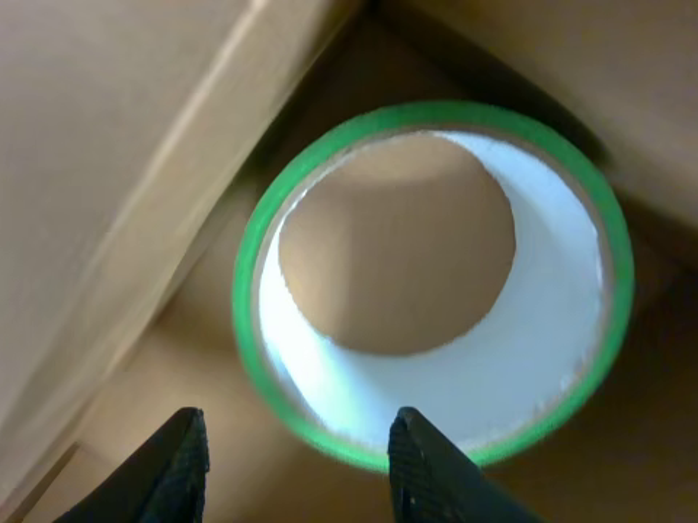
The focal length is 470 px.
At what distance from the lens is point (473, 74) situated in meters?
0.137

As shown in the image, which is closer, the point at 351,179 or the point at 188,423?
the point at 188,423

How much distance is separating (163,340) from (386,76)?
0.117m

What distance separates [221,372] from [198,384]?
10 mm

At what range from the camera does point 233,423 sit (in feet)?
0.577

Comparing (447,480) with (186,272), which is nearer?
(447,480)

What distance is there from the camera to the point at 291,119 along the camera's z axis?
14.6 cm

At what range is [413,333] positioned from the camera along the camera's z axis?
16.9 cm

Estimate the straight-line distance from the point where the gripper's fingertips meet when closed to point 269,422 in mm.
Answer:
89

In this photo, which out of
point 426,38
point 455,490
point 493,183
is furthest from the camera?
point 493,183

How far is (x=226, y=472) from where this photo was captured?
7.18 inches

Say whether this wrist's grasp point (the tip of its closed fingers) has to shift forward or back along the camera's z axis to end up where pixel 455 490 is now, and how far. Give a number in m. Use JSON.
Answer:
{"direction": "back", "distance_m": 0.031}

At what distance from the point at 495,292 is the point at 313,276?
62 mm

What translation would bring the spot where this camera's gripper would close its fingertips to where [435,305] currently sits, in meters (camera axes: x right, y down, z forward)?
(0.040, -0.019, 0.071)

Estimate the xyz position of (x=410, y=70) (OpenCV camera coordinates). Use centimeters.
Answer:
(1.8, -5.7, 14.3)

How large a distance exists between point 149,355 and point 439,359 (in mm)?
104

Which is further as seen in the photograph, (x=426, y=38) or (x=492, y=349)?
(x=492, y=349)

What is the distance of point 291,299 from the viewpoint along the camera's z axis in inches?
6.39

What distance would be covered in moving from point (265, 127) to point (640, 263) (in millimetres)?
130

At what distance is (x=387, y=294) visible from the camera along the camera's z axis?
164 mm

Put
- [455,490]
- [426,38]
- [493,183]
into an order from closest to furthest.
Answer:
[455,490] < [426,38] < [493,183]

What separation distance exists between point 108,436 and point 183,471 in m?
0.127

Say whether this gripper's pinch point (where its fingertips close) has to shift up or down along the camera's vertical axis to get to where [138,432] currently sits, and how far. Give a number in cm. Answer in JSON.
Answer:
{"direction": "down", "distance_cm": 3.2}

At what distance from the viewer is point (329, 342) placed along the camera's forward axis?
6.60 inches

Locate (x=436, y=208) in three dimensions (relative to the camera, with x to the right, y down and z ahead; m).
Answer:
(0.028, -0.017, 0.156)

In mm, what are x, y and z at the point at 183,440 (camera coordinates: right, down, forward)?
(-27, 29, 74)

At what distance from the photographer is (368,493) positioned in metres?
0.188
